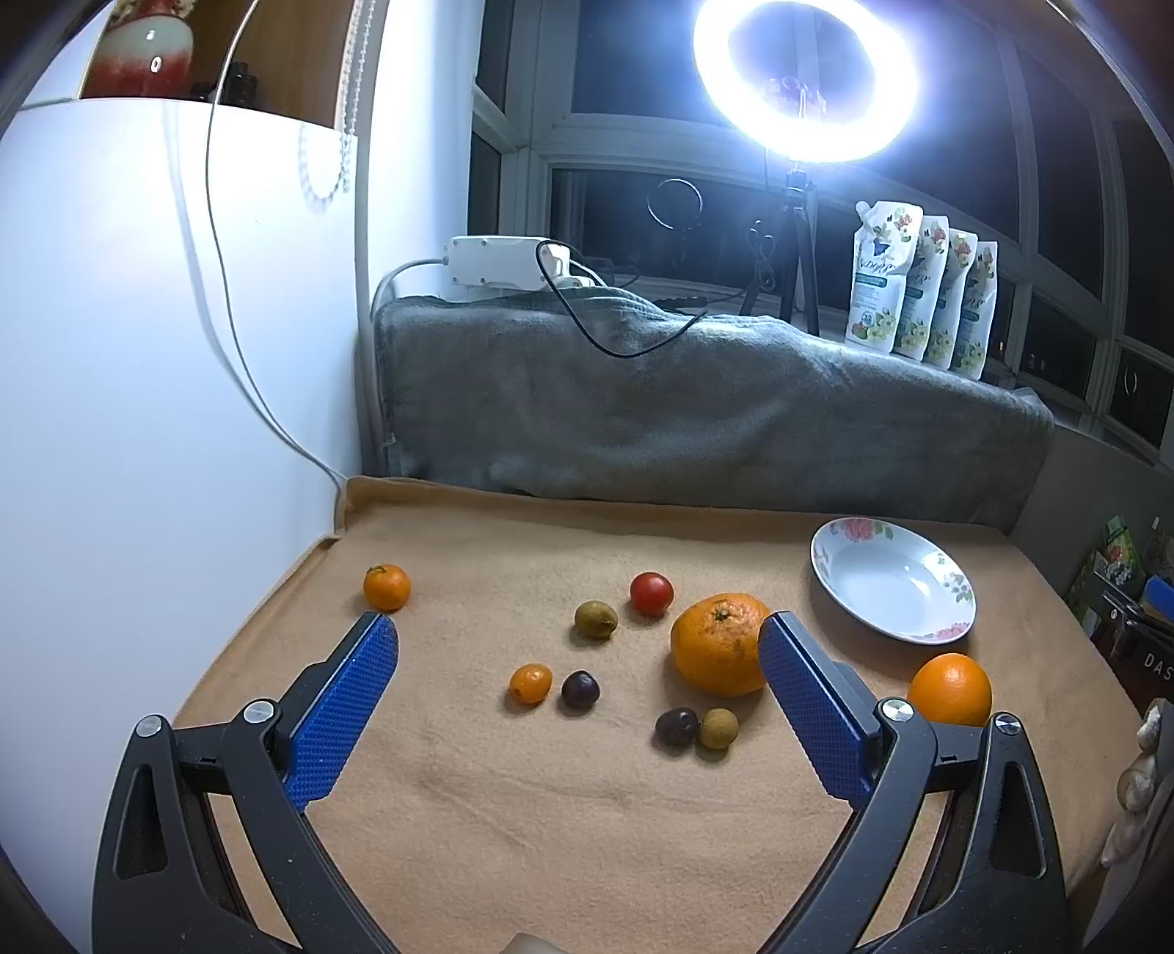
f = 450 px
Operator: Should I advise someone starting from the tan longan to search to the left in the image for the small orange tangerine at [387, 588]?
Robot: Yes.
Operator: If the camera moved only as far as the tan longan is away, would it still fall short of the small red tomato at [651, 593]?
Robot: Yes.
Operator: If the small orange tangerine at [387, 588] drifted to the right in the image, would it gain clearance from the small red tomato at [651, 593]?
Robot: No.
